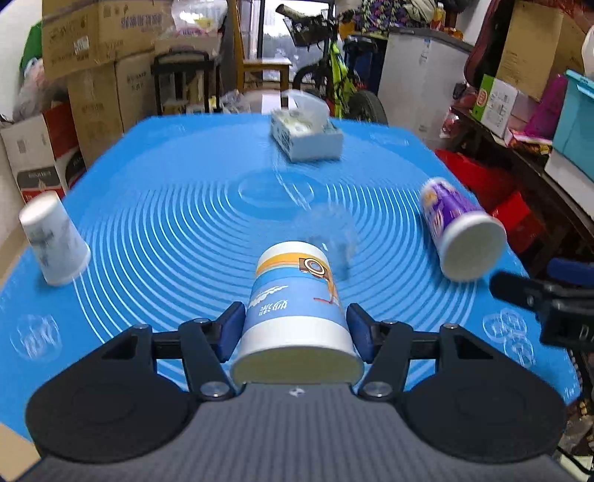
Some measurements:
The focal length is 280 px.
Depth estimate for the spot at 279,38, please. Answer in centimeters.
About 239.8 cm

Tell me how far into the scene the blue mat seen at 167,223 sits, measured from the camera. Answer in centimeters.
About 30.5 cm

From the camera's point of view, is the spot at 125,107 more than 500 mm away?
Yes

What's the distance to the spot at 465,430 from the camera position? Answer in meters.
About 0.039 m

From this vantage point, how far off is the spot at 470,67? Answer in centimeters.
About 92.8 cm

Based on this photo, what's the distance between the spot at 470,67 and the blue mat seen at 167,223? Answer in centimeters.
About 140.9 cm

